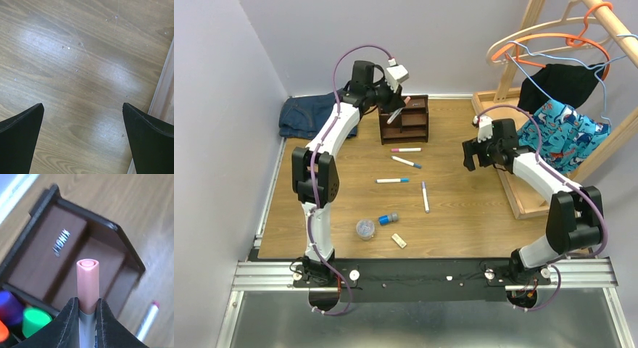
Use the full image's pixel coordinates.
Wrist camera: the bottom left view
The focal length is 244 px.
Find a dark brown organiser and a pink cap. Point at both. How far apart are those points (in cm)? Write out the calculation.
Dark brown organiser: at (85, 246), depth ≈ 28.5 cm
Pink cap: at (87, 280), depth ≈ 13.6 cm
Gap in the image plane ≈ 3.7 cm
Depth gap = 28.5 - 13.6 = 14.9 cm
Total distance = sqrt(gap in the image plane^2 + depth gap^2) = sqrt(3.7^2 + 14.9^2) = 15.4 cm
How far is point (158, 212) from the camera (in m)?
0.393
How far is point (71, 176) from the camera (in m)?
0.418
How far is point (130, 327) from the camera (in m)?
0.346
